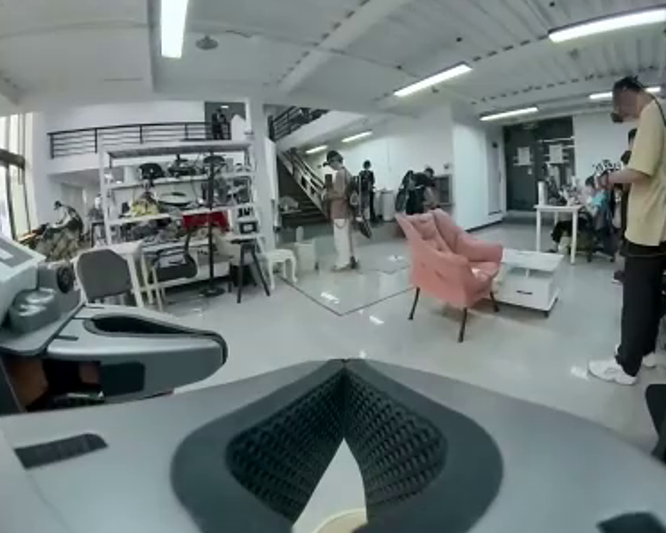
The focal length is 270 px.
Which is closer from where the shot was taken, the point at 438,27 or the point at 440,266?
the point at 440,266

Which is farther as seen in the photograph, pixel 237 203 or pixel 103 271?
pixel 237 203

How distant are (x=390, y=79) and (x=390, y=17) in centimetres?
172.7

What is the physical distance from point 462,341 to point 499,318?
0.50 m

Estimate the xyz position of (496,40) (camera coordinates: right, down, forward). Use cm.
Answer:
(197.8, -270.5, 227.6)

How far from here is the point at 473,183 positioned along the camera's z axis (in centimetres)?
519.3

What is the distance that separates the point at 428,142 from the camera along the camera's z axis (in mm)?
5096

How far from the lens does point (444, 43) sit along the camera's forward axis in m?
2.50

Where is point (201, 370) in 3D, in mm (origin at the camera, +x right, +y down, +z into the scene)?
(-79, 64, 155)

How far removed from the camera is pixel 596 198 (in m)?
2.54

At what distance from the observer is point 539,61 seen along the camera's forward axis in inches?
103.54

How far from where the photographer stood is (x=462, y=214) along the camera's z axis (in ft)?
16.89

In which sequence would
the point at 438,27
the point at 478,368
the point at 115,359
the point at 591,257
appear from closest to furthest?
the point at 115,359 → the point at 478,368 → the point at 438,27 → the point at 591,257

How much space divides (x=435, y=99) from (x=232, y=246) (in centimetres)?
477.3

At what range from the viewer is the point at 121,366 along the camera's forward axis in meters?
0.13

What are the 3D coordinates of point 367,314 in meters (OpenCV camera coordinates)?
(0.301, 0.436, 2.409)

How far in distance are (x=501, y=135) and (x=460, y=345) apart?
5.83 m

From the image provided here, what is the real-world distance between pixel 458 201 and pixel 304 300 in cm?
395.7

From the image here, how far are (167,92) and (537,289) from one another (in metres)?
4.88

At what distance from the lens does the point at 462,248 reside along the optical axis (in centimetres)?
214.6

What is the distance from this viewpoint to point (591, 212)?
8.583ft

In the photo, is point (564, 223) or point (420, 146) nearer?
point (564, 223)

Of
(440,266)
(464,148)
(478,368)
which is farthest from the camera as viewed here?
(464,148)
